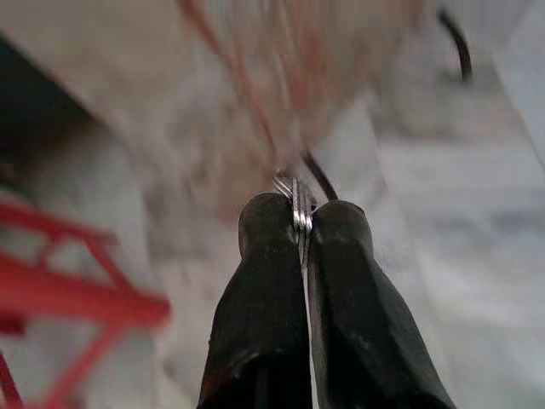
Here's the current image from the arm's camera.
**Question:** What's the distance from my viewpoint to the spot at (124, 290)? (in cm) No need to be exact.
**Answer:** 73 cm or so.

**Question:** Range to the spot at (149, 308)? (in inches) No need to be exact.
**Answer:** 30 in from the camera.

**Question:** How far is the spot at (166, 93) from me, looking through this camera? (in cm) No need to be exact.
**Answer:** Roughly 37 cm from the viewpoint.

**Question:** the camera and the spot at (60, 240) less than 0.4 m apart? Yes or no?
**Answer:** no

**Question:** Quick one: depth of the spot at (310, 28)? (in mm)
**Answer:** The depth is 451 mm.

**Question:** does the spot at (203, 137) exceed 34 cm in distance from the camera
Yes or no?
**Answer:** yes

